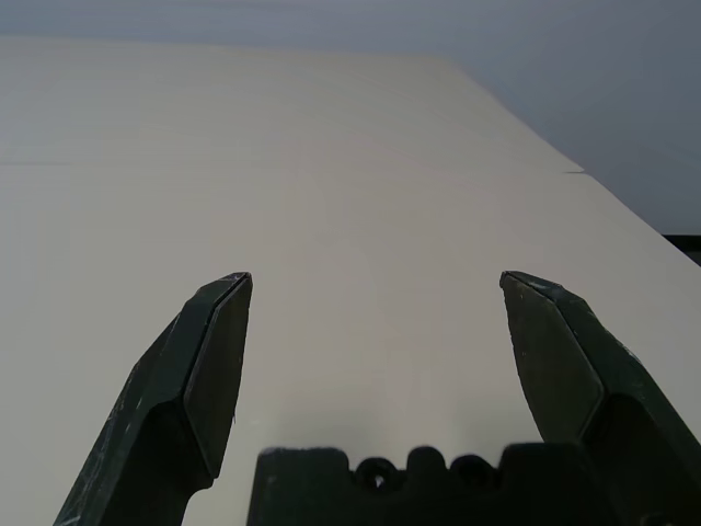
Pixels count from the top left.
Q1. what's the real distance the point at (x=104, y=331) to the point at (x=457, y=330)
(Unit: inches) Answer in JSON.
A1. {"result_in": 7.4}

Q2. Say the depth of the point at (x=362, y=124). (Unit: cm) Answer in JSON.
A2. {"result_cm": 51.0}

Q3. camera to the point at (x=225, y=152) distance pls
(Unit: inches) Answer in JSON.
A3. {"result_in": 16.5}

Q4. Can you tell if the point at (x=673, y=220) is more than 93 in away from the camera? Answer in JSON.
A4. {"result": false}

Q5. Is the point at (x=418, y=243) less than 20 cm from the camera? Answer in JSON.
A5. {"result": false}

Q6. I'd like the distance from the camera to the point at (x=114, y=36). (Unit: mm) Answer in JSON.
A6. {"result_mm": 792}

